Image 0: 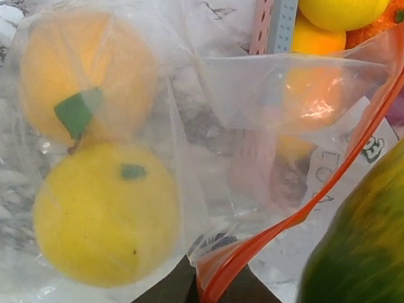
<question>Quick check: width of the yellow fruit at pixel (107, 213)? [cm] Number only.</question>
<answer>7.5</answer>
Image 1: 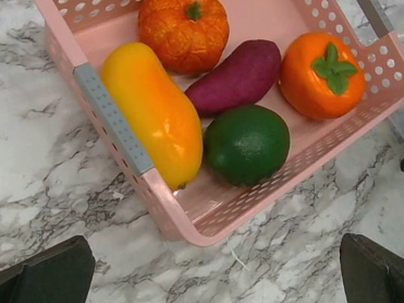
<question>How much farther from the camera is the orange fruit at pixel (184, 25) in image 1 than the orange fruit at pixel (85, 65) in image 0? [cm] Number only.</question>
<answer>12.3</answer>
